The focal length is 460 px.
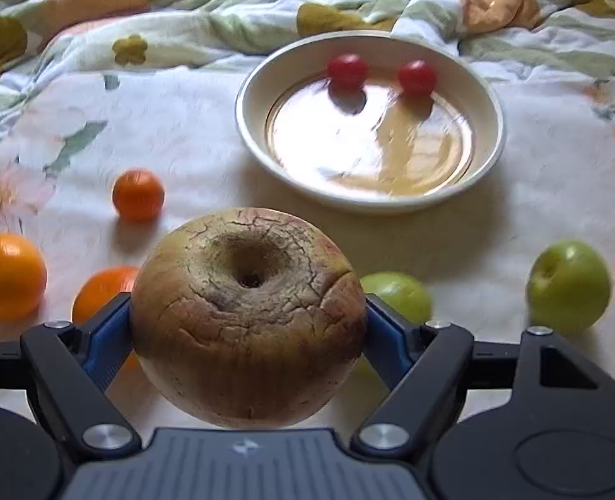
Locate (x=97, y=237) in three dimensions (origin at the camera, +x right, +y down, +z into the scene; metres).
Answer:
(-0.143, -0.006, 0.301)

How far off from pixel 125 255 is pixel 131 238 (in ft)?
0.045

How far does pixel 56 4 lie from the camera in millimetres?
774

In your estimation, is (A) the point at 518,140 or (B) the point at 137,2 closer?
(A) the point at 518,140

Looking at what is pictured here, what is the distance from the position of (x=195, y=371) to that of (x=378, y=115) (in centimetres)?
29.7

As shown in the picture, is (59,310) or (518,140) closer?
(59,310)

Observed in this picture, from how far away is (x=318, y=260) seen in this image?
0.119 m

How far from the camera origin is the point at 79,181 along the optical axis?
332mm

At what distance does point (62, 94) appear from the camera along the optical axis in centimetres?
40.1

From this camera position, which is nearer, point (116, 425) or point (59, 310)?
point (116, 425)

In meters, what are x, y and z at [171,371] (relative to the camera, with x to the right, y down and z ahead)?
(-0.031, 0.030, 0.107)

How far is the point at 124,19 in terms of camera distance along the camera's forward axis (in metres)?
0.751

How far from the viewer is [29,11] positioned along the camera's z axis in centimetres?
77.1

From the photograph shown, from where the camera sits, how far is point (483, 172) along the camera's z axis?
280 millimetres

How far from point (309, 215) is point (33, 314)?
0.193 m

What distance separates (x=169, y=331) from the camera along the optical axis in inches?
4.17

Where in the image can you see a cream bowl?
[370,193]

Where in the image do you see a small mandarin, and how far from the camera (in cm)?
(139, 196), 29.4 cm

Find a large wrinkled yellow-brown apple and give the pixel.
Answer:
(247, 313)

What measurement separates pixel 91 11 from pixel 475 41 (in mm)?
762
